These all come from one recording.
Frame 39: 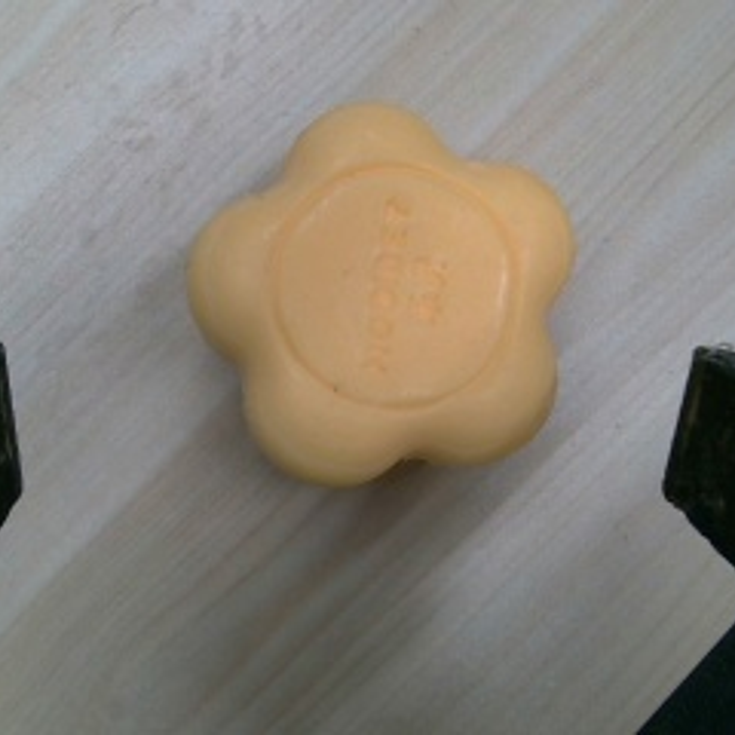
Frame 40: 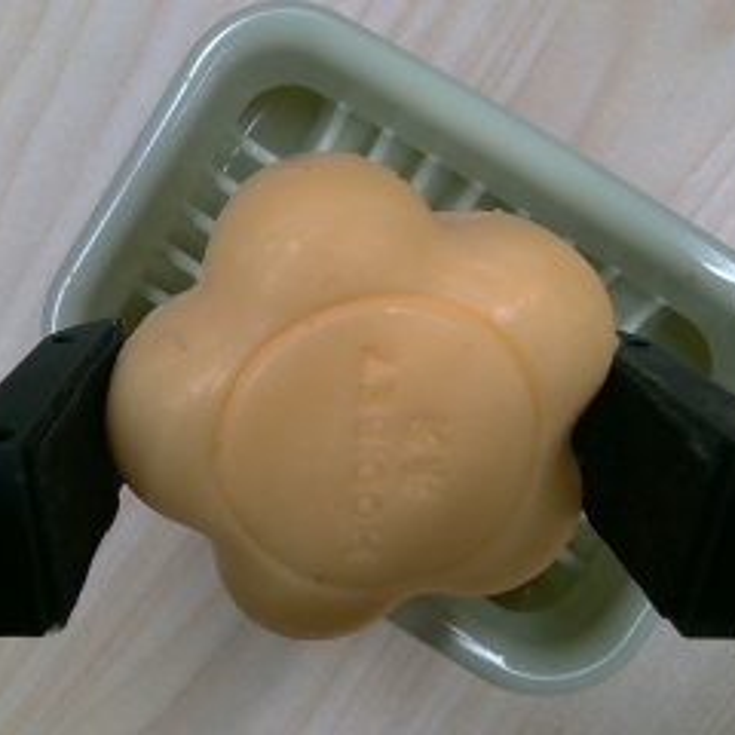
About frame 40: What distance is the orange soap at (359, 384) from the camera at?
75 millimetres.

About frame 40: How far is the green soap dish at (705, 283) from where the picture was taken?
112 millimetres.

